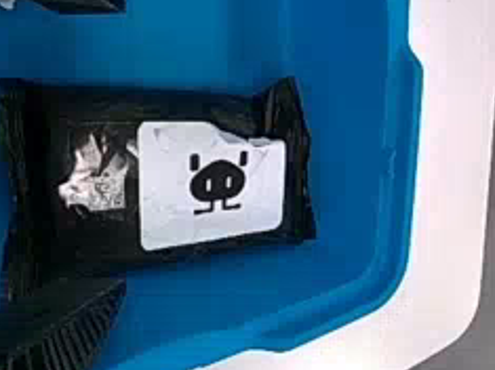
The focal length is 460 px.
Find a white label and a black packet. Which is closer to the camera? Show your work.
White label: pixel (209, 173), depth ≈ 19.6 cm
Black packet: pixel (70, 238), depth ≈ 17.5 cm
Comparison: 17.5 < 19.6
Closer to the camera: black packet
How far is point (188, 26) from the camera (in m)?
0.214
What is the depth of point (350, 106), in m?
0.223
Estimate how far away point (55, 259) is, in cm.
17.7
